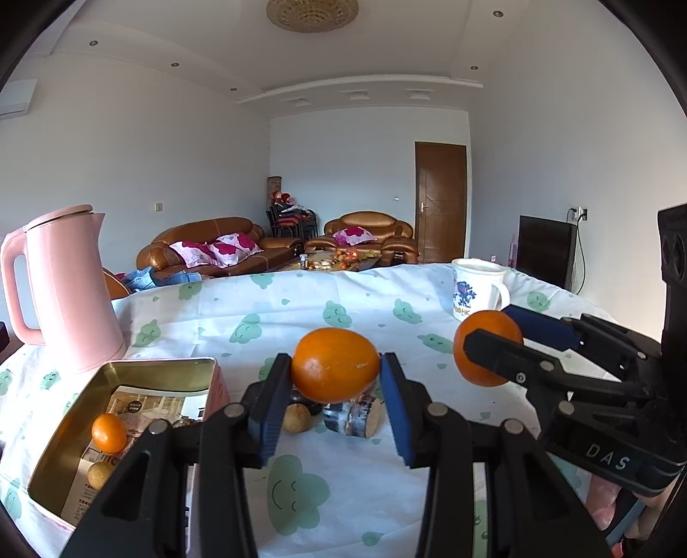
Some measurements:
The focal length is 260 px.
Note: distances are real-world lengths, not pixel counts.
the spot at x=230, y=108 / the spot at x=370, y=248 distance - 10.0 ft
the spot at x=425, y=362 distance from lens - 1.0 ft
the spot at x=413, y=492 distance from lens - 0.5 ft
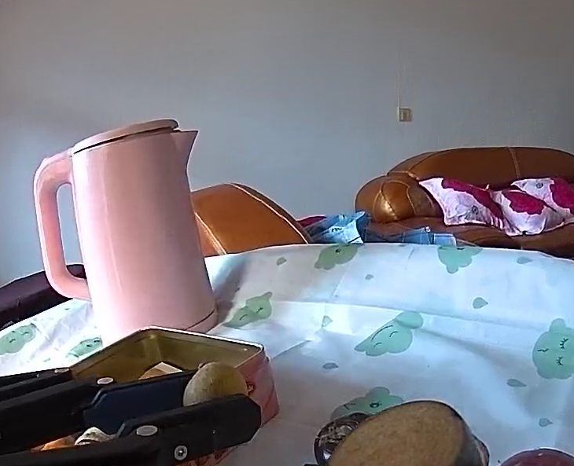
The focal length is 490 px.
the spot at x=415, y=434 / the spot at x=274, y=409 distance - 0.8 ft
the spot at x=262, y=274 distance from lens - 1.8 ft
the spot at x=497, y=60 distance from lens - 10.5 ft
